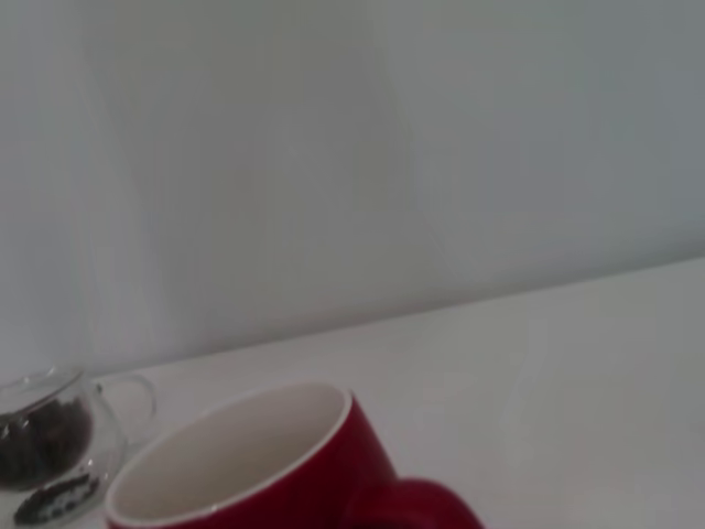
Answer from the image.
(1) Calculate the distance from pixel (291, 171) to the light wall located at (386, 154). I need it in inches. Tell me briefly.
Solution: The 3D distance between pixel (291, 171) and the light wall located at (386, 154) comes to 3.3 inches.
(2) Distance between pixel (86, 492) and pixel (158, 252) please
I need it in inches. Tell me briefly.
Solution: distance from pixel (86, 492) to pixel (158, 252) is roughly 10.3 inches
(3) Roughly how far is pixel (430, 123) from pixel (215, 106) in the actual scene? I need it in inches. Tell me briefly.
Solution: Pixel (430, 123) and pixel (215, 106) are 7.2 inches apart.
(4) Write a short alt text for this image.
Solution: Tilted, slightly blurry view of a red mug and a clear cup on a white surface.
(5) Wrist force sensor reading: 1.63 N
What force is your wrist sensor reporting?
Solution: My wrist force sensor is reporting 1.63 N.
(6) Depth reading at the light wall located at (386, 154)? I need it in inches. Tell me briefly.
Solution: Measured from the camera, the light wall located at (386, 154) is 21.7 inches away.
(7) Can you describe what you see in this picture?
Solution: A red mug with a white interior and a clear glass cup holding something dark stand on a white surface in front of a plain pale wall.
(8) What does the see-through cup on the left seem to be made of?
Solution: It seems to be made of clear glass.
